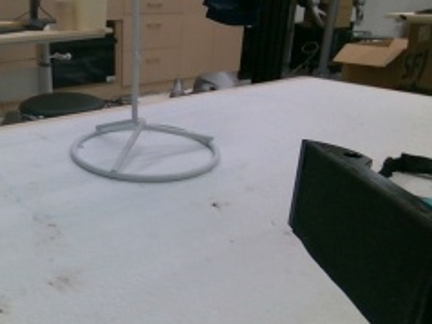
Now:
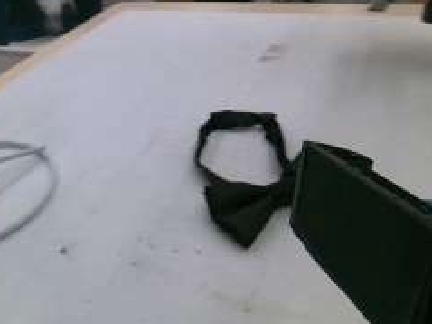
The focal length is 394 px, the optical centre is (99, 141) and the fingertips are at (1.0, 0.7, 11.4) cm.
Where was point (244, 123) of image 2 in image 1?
out of view
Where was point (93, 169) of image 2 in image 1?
[257, 164]
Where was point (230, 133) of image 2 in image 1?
[422, 178]
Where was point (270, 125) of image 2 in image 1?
out of view
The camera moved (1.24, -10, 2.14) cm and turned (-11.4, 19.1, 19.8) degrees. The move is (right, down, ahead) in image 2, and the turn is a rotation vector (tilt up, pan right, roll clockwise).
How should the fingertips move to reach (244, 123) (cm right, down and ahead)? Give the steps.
In image 1: out of view, so can't triangulate
Depth ≈ 34.6 cm
Right of the camera = (x - centre x) × depth / focal length = (244 - 99) × 34.6 / 394 = 12.7 cm
Down from the camera = (y - centre y) × depth / focal length = (123 - 141) × 34.6 / 394 = -1.6 cm
From the fingertips = (right, down, depth) - fingertips = (12.7, -1.6, 34.6) - (1.0, 0.7, 11.4) = (11.7, -2.3, 23.2) cm
Between the fingers? no
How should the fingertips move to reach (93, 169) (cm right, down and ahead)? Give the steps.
In image 1: (257, 164)
Lens distortion: small
Without the rotation = (257, 164) rotated by (11.4, -19.1, -19.8) degrees = (107, 57)
Parallax in y = 57 - 169 = -112 px
Pixels from centre = 57 - 141 = -84 px
Depth = (focal length × move down - pixels from centre × move ahead) / parallax = (394 × (-10) - (-84) × 2.14) / (-112) = (-3940 - (-179.76)) / (-112) = -3760.24 / (-112) = 33.6 cm
Right of the camera = (x - centre x) × depth / focal length = (93 - 99) × 33.6 / 394 = -0.5 cm
Down from the camera = (y - centre y) × depth / focal length = (169 - 141) × 33.6 / 394 = 2.4 cm
From the fingertips = (right, down, depth) - fingertips = (-0.5, 2.4, 33.6) - (1.0, 0.7, 11.4) = (-1.5, 1.7, 22.2) cm
Between the fingers? no
